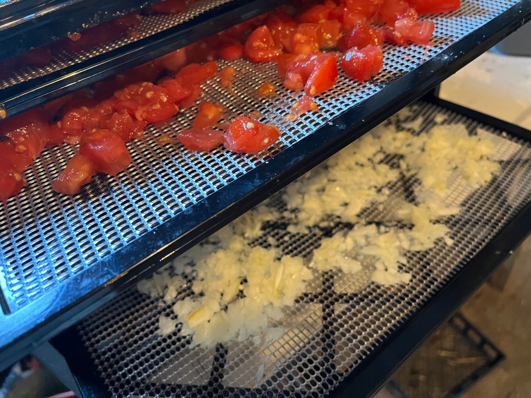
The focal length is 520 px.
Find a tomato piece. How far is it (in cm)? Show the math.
Position in the image: (249, 135)
Edge pixels: (223, 137), (279, 134)
Apparent size = sqrt((279 - 223)^2 + (137 - 134)^2) = 56 px
Actual size: about 2.6 cm
Distance = focal length * actual size / apparent size = 520 * 2.6 / 56 = 24.1 cm
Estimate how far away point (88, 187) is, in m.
0.235
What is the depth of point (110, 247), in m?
0.210
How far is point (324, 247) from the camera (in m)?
0.322
